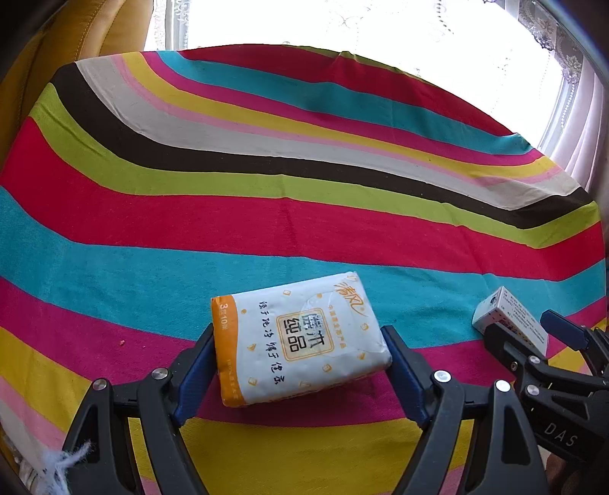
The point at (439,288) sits 15.9 centimetres from the camera.
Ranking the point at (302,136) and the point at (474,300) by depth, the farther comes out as the point at (302,136).
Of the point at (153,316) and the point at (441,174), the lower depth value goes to the point at (153,316).
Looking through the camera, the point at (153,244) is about 15.3 centimetres away.
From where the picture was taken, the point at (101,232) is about 15.1 centimetres away.
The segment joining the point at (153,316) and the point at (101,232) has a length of 11.0 centimetres.
